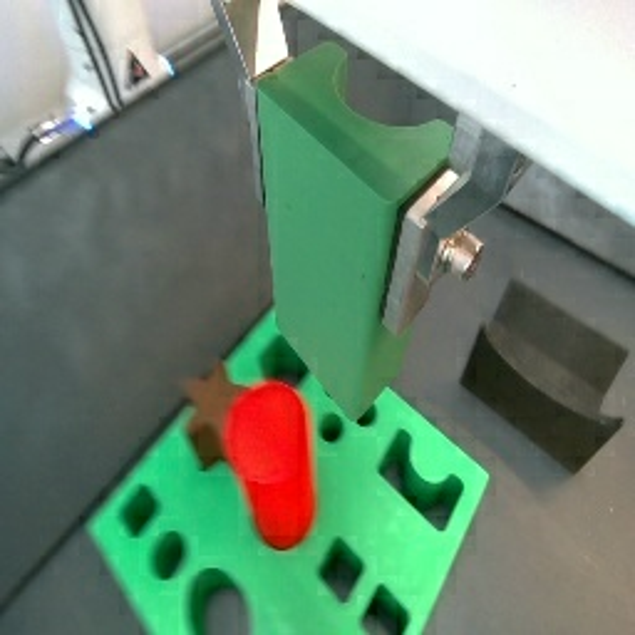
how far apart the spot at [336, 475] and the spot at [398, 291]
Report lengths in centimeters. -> My estimate is 21.6 cm.
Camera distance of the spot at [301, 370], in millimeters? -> It's roughly 420 mm from the lens.
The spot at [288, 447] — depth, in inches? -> About 8.8 in.
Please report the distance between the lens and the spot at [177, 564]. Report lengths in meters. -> Approximately 0.326 m.
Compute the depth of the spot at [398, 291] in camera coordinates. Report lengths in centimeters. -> Looks like 12.7 cm.
